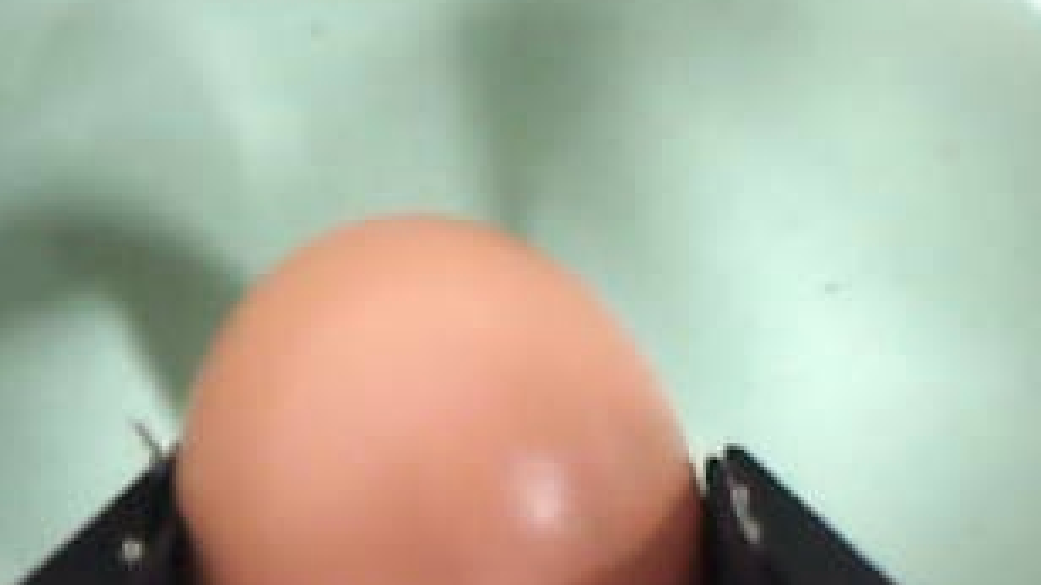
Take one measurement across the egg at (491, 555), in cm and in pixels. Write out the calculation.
True size: about 3.7 cm
Edges: (192, 584), (700, 535)
Size in pixels = sqrt((700 - 192)^2 + (584 - 535)^2) = 510 px
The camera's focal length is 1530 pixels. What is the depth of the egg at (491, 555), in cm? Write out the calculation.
Distance = focal length * true size / size in pixels = 1530 * 3.7 / 510 = 11.1 cm
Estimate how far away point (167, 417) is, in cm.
16.0
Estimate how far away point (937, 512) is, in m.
0.150
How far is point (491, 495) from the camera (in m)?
0.104
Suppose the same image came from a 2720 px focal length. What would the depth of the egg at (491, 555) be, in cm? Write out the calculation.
Distance = focal length * true size / size in pixels = 2720 * 3.7 / 510 = 19.7 cm
